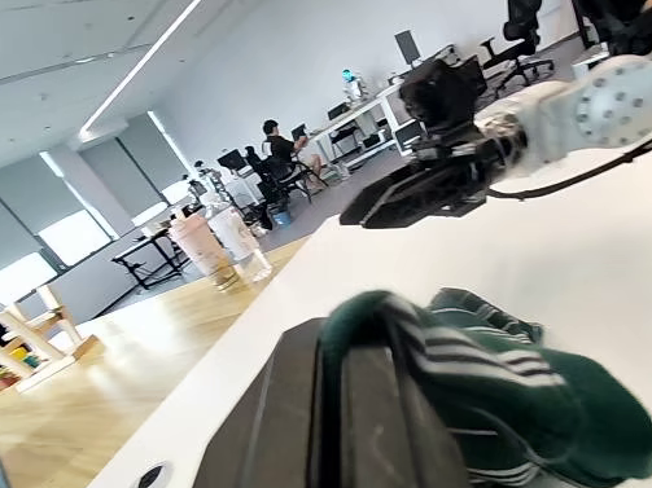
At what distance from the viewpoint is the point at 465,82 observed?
0.291 metres

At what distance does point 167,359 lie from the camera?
72.7 cm

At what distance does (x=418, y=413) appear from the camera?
0.199 feet

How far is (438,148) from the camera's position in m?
0.294

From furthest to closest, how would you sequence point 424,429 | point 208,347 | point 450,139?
point 208,347
point 450,139
point 424,429

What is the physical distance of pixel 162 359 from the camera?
2.438 feet

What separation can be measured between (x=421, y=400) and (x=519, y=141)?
0.300 meters

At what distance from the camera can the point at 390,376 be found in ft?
0.218

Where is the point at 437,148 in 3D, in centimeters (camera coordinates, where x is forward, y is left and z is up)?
(29.4, -8.0, 6.8)

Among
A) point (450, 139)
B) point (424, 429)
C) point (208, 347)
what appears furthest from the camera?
point (208, 347)

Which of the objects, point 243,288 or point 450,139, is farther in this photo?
point 243,288

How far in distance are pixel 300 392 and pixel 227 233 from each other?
75.0 centimetres

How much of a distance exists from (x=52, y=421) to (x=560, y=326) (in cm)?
90.0

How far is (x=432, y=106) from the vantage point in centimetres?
29.3

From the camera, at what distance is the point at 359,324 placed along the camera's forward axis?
7.8 centimetres

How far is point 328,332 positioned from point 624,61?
1.091 feet

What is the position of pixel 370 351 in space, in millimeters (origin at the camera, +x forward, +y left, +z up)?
(73, -8, -20)

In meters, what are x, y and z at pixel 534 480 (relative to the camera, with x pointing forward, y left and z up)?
(0.207, -0.117, -0.132)

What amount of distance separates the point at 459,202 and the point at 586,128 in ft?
0.346

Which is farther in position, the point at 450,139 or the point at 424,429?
the point at 450,139

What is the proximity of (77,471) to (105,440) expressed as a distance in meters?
0.051

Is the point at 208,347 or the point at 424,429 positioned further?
the point at 208,347

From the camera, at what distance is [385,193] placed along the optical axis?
305 mm
